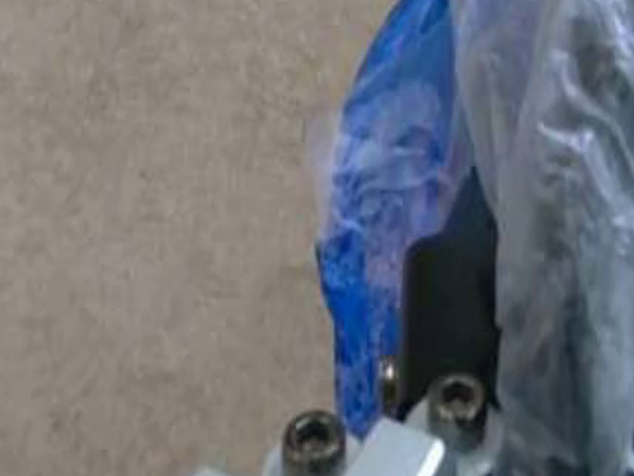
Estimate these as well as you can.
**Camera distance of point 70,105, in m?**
0.494 metres

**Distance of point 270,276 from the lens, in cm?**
47.0 centimetres

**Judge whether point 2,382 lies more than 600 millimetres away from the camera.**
No

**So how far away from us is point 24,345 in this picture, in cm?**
42.2 centimetres

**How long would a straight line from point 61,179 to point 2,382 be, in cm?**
10.3 centimetres

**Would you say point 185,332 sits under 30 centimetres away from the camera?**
No

